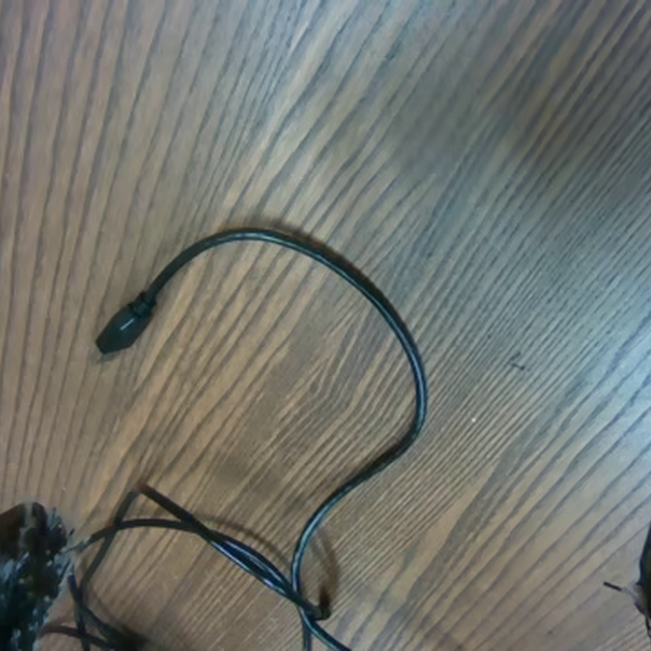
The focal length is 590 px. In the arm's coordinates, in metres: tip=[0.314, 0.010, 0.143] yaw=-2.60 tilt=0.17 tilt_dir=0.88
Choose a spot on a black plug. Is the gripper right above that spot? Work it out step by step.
Black plug: pixel (125, 326)
Spot straight below the gripper: (425, 231)
Gap right in the image: about -0.137 m
Gap up in the image: about -0.054 m
Image right, in the arm's axes = (cos(yaw), sin(yaw)) = (cos(-2.60), sin(-2.60)) = (-0.857, -0.516)
Image up, in the arm's axes = (-sin(yaw), cos(yaw)) = (0.516, -0.857)
Move = gap right * image right + gap up * image up = -0.137 * (-0.857, -0.516) + (-0.054) * (0.516, -0.857) = (0.090, 0.117) m
Target = tip + move = (0.314, 0.010) + (0.090, 0.117) = (0.404, 0.127) m
Distance to move = sqrt(0.090^2 + 0.117^2) = 0.148 m
Lined up (within 0.02 m)? 0.148 >= 0.02, so no
